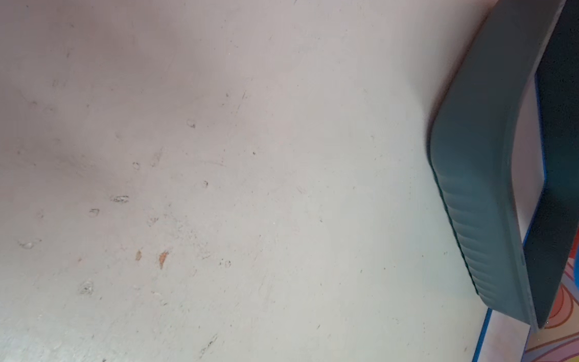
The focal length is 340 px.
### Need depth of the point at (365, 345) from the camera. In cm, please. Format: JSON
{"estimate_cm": 30}

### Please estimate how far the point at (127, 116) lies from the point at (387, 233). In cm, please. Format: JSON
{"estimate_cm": 23}

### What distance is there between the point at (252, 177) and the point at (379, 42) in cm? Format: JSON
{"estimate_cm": 14}

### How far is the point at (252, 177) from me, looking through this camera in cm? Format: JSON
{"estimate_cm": 19}

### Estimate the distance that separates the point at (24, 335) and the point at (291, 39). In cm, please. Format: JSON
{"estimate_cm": 19}

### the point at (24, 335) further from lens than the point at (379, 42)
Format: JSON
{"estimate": false}

